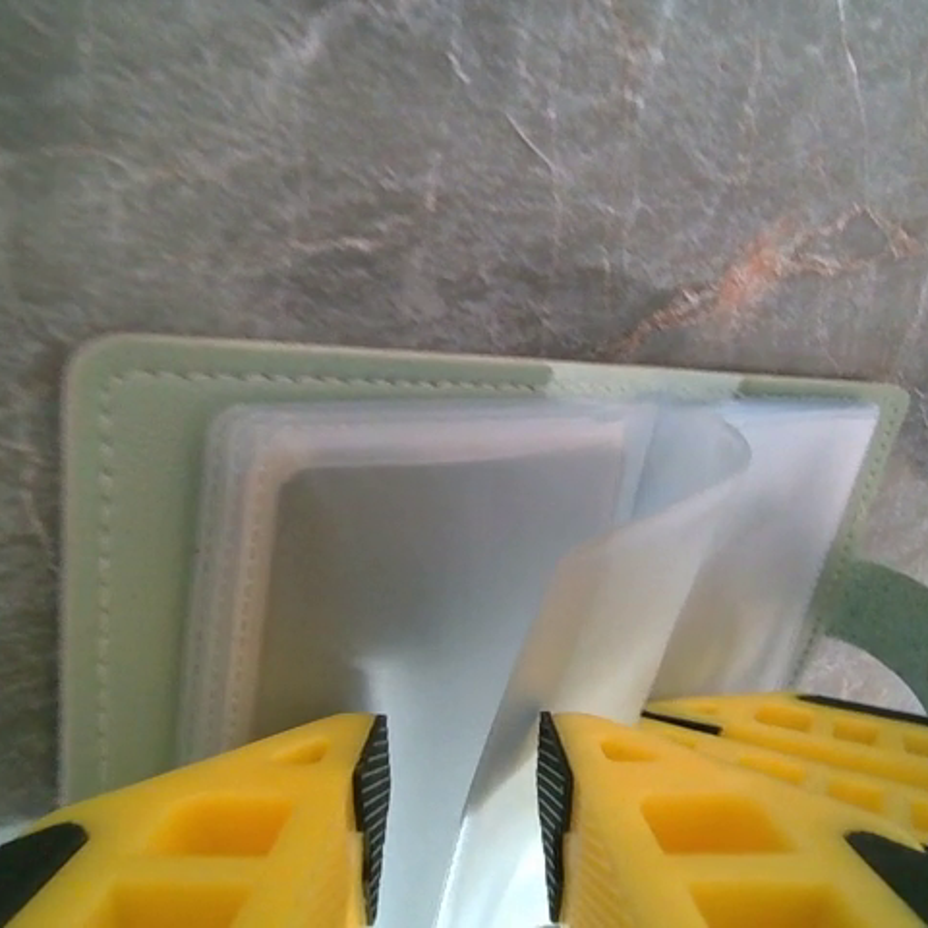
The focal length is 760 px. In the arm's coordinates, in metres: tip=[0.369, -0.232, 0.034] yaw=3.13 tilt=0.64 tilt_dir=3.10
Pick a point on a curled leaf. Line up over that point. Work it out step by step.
Curled leaf: pixel (617, 563)
Where the gripper would land: (397, 680)
Offset right in the picture ≈ 0.040 m
Offset up in the picture ≈ 0.003 m
Picture right, in the arm's axes = (cos(yaw), sin(yaw)) = (cos(3.13), sin(3.13)) = (-1.000, 0.012)
Picture up, in the arm's axes = (-sin(yaw), cos(yaw)) = (-0.012, -1.000)
Move = offset right × picture right + offset up × picture up = 0.040 × (-1.000, 0.012) + 0.003 × (-0.012, -1.000) = (-0.040, -0.003) m
Goal = tip + move = (0.369, -0.232) + (-0.040, -0.003) = (0.329, -0.235) m
Distance to move = √((-0.040)² + (-0.003)²) = 0.040 m
Lined up to begin with (within 0.02 m)? 0.040 ≥ 0.02, so no
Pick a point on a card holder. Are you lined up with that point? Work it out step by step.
Card holder: pixel (124, 580)
Where the gripper would land: (397, 680)
Offset right in the picture ≈ -0.030 m
Offset up in the picture ≈ 0.026 m
Picture right, in the arm's axes = (cos(yaw), sin(yaw)) = (cos(3.13), sin(3.13)) = (-1.000, 0.012)
Picture up, in the arm's axes = (-sin(yaw), cos(yaw)) = (-0.012, -1.000)
Move = offset right × picture right + offset up × picture up = -0.030 × (-1.000, 0.012) + 0.026 × (-0.012, -1.000) = (0.030, -0.026) m
Goal = tip + move = (0.369, -0.232) + (0.030, -0.026) = (0.399, -0.258) m
Distance to move = √(0.030² + (-0.026)²) = 0.040 m
Lined up (within 0.02 m)? 0.040 ≥ 0.02, so no
